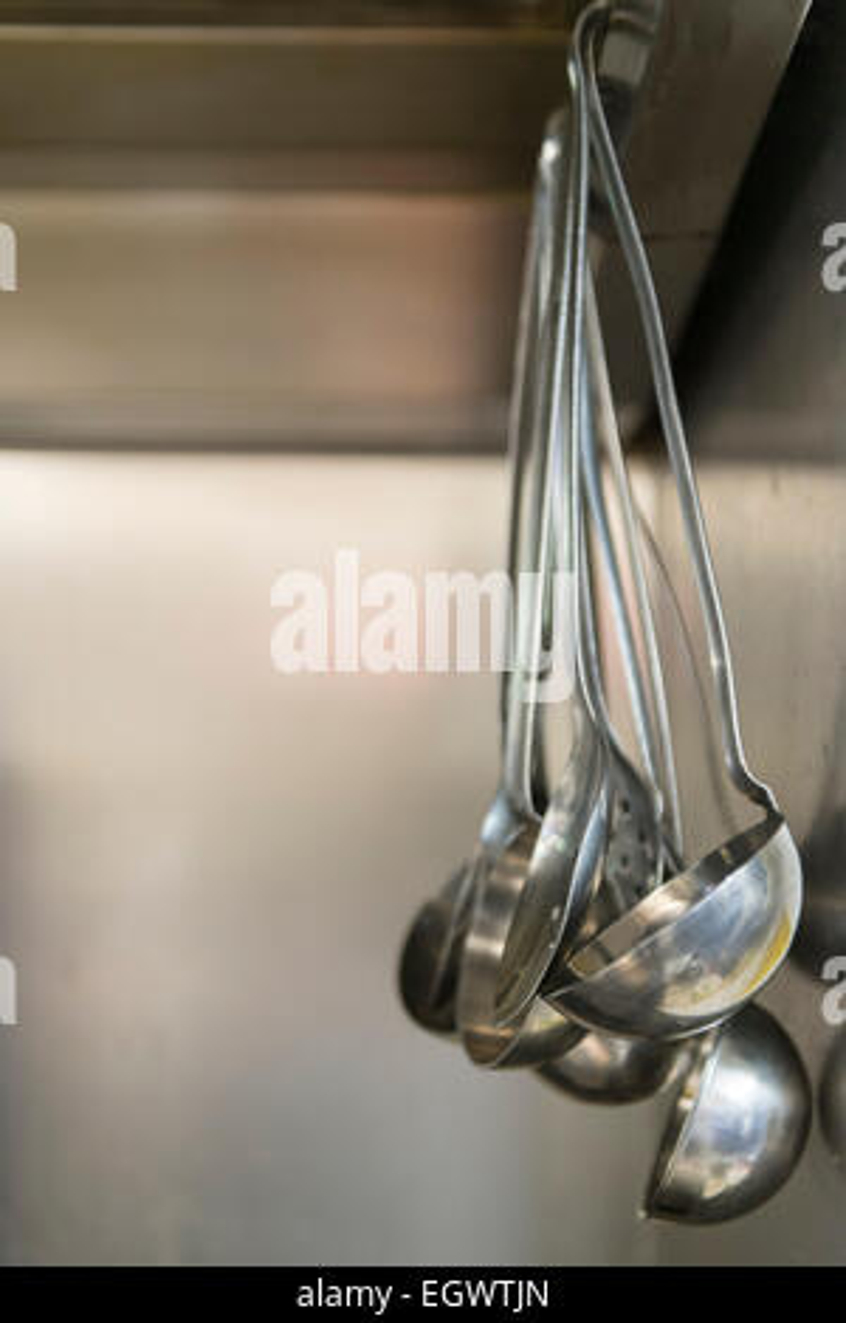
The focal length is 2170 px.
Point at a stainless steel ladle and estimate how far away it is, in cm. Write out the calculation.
Pixel: (759, 864)
Edges: (599, 9), (700, 1025)
Apparent size = √((700 - 599)² + (1025 - 9)²) = 1021 px
Actual size ≈ 30.1 cm
Depth = focal length × actual size / apparent size = 2170 × 30.1 / 1021 = 64.0 cm
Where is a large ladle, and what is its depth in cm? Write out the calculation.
Pixel: (576, 808)
Edges: (500, 1062), (576, 88)
Apparent size = √((576 - 500)² + (1062 - 88)²) = 977 px
Actual size ≈ 33.7 cm
Depth = focal length × actual size / apparent size = 2170 × 33.7 / 977 = 74.9 cm
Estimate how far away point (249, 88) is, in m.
0.884
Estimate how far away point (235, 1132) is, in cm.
100.4
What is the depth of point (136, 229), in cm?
95.5
